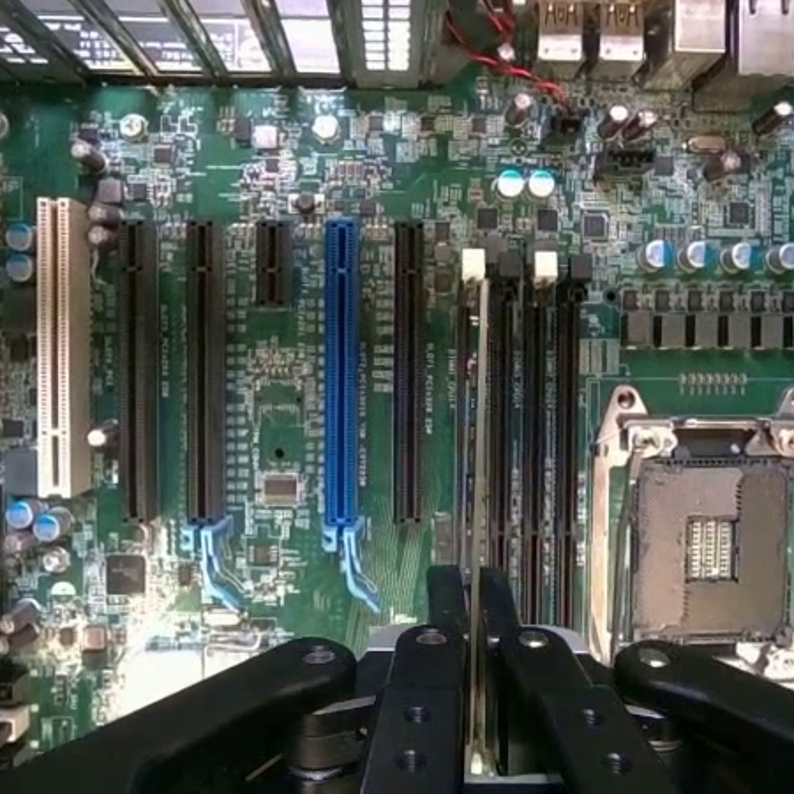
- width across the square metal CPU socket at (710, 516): 4.8 cm.
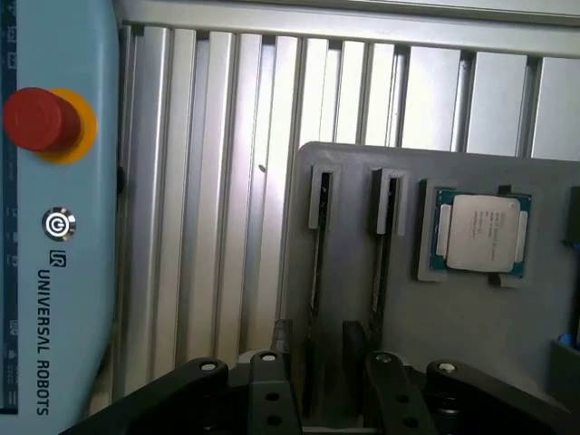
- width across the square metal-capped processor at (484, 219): 3.8 cm.
